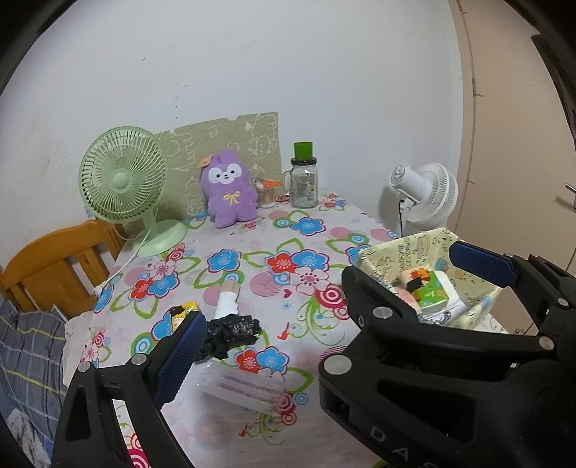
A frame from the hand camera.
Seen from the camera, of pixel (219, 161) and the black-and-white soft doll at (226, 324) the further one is pixel (219, 161).
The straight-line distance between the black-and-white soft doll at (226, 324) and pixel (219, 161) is 47.3 centimeters.
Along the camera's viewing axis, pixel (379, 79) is 60.9 centimeters out.
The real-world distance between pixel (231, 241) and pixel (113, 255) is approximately 44.7 centimeters.
